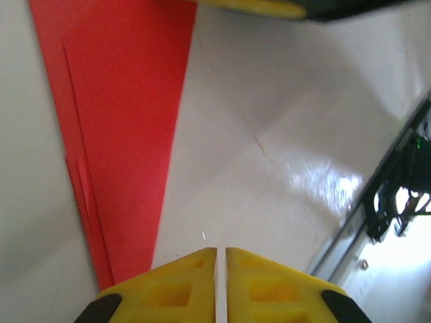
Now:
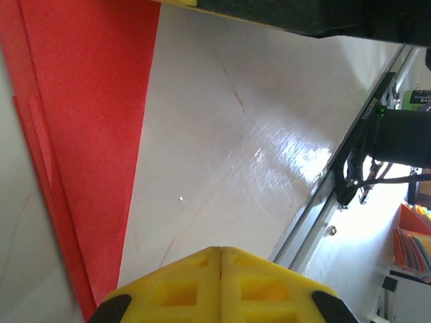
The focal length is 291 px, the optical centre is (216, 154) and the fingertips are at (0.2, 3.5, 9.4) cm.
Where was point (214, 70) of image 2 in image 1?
[235, 120]
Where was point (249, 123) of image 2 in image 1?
[270, 164]
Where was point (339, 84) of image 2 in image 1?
[367, 119]
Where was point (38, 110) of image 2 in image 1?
[84, 169]
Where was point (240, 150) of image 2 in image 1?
[261, 190]
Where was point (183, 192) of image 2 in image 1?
[205, 228]
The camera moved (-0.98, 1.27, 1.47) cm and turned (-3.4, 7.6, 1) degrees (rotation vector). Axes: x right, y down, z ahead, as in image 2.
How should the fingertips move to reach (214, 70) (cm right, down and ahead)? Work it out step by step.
Same point in image 1: (235, 120)
Lens distortion: small
Corrected for the turn = (235, 120) rotated by (3.4, -7.6, -1) degrees = (196, 102)
Shift in y = 102 - 70 = 32 px
Pixels from centre = 102 - 154 = -52 px
Depth = (focal length × move down - pixels from centre × move ahead) / shift = (291 × 1.27 - (-52) × 1.47) / 32 = (369.57 - (-76.44)) / 32 = 446.01 / 32 = 13.9 cm
Right of the camera = (x - centre x) × depth / focal length = (214 - 216) × 13.9 / 291 = -0.1 cm
Down from the camera = (y - centre y) × depth / focal length = (70 - 154) × 13.9 / 291 = -4.0 cm
From the fingertips = (right, down, depth) - fingertips = (-0.1, -4.0, 13.9) - (0.2, 3.5, 9.4) = (-0.3, -7.5, 4.5) cm
Is that point where the fingertips would close? no
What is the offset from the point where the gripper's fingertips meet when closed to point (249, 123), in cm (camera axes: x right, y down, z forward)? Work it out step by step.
Same point in image 1: (270, 164)
Lens distortion: small
Corrected for the turn = (270, 164) rotated by (3.4, -7.6, -1) degrees = (231, 146)
Shift in y = 146 - 123 = 23 px
Pixels from centre = 146 - 154 = -8 px
Depth = (focal length × move down - pixels from centre × move ahead) / shift = (291 × 1.27 - (-8) × 1.47) / 23 = (369.57 - (-11.76)) / 23 = 381.33 / 23 = 16.6 cm
Right of the camera = (x - centre x) × depth / focal length = (249 - 216) × 16.6 / 291 = 1.9 cm
Down from the camera = (y - centre y) × depth / focal length = (123 - 154) × 16.6 / 291 = -1.8 cm
From the fingertips = (right, down, depth) - fingertips = (1.9, -1.8, 16.6) - (0.2, 3.5, 9.4) = (1.7, -5.3, 7.2) cm
Is that point where the fingertips would close? no
